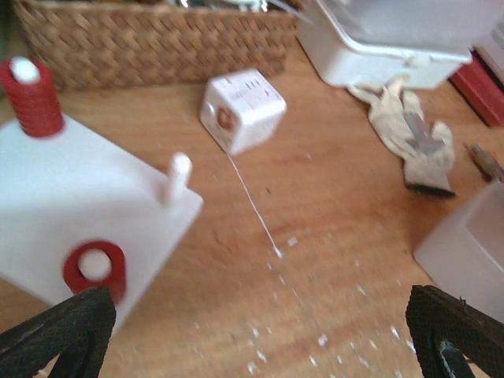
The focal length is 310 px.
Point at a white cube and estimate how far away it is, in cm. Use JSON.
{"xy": [242, 112], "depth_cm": 26.7}
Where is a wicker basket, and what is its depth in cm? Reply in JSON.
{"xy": [95, 45], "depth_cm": 25.4}
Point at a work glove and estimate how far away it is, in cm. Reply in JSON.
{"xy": [429, 159], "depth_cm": 40.7}
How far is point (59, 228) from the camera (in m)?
0.21
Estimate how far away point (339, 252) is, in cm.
29.4
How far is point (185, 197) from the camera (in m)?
0.25
